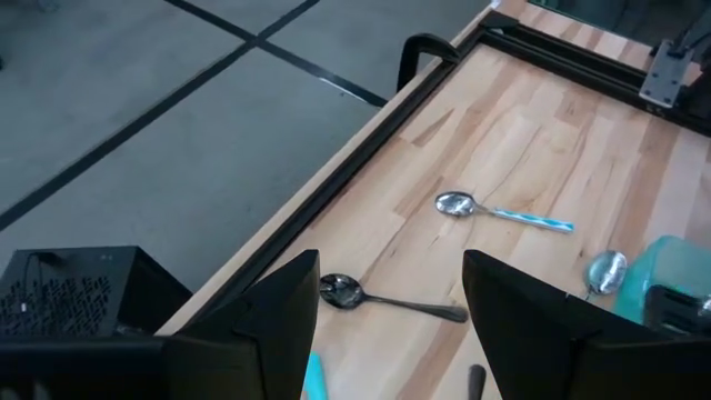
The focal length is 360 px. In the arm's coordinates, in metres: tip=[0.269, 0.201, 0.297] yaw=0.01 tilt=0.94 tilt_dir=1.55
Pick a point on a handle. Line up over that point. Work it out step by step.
Handle: pixel (452, 312)
Where the gripper would land: (362, 391)
Offset right in the picture ≈ 0.102 m
Offset up in the picture ≈ 0.079 m
Picture right, in the arm's axes = (cos(yaw), sin(yaw)) = (cos(0.01), sin(0.01)) = (1.000, 0.010)
Picture up, in the arm's axes = (-sin(yaw), cos(yaw)) = (-0.010, 1.000)
Move = offset right × picture right + offset up × picture up = 0.102 × (1.000, 0.010) + 0.079 × (-0.010, 1.000) = (0.101, 0.080) m
Goal = tip + move = (0.269, 0.201) + (0.101, 0.080) = (0.370, 0.281) m
Distance to move = √(0.101² + 0.080²) = 0.129 m
Lined up before moving (within 0.02 m)? 0.129 ≥ 0.02, so no
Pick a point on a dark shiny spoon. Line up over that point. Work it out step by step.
Dark shiny spoon: pixel (344, 295)
Where the gripper would land: (362, 391)
Offset right in the picture ≈ -0.019 m
Offset up in the picture ≈ 0.093 m
Picture right, in the arm's axes = (cos(yaw), sin(yaw)) = (cos(0.01), sin(0.01)) = (1.000, 0.010)
Picture up, in the arm's axes = (-sin(yaw), cos(yaw)) = (-0.010, 1.000)
Move = offset right × picture right + offset up × picture up = -0.019 × (1.000, 0.010) + 0.093 × (-0.010, 1.000) = (-0.020, 0.093) m
Goal = tip + move = (0.269, 0.201) + (-0.020, 0.093) = (0.249, 0.294) m
Distance to move = √((-0.020)² + 0.093²) = 0.095 m
Lined up before moving (within 0.02 m)? 0.095 ≥ 0.02, so no
